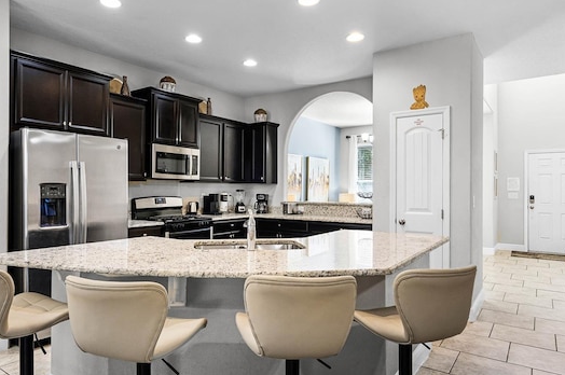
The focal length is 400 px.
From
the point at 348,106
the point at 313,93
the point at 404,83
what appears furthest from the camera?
the point at 348,106

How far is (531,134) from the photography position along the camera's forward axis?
26.4 ft

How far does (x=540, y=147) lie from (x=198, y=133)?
21.6ft

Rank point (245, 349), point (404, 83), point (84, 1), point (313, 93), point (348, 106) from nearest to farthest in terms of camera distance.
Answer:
point (245, 349), point (84, 1), point (404, 83), point (313, 93), point (348, 106)

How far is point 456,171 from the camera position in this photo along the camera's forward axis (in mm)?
3979

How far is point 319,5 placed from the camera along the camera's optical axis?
3.23m

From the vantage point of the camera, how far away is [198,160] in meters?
5.16

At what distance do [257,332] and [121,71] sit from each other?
4.05 m

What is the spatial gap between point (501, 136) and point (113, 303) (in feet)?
28.2

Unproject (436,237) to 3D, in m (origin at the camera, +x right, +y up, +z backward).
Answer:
(1.09, -0.36, -2.96)

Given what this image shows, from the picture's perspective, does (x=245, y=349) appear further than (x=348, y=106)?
No

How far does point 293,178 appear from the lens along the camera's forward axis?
27.5 feet

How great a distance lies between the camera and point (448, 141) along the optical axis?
13.1 ft

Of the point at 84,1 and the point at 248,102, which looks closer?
the point at 84,1

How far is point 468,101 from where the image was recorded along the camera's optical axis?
12.8ft

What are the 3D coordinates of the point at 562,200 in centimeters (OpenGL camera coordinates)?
(516, -25, -779)

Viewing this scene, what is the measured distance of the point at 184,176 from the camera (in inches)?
195

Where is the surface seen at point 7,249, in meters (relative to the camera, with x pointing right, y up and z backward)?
(-2.18, -0.49, -3.09)

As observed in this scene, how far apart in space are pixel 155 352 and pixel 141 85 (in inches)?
159

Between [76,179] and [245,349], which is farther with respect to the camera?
[76,179]

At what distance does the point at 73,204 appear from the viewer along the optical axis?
10.8 feet

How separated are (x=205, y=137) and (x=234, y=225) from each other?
49.9 inches

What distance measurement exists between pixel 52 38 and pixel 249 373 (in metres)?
3.63
